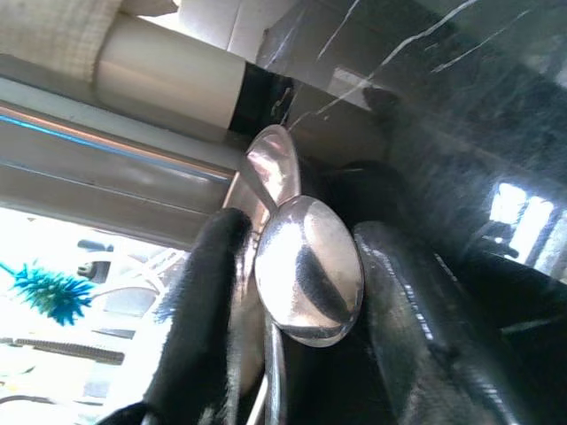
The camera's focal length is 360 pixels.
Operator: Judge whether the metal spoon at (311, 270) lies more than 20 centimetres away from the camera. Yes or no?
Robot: no
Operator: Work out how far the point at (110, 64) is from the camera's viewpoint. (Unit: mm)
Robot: about 291 millimetres
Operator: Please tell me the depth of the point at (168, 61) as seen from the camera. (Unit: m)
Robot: about 0.324 metres
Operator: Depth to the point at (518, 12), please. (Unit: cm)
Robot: about 9.4 centimetres
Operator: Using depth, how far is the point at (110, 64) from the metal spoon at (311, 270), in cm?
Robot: about 28.0 centimetres
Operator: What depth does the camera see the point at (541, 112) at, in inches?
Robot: about 3.2 inches
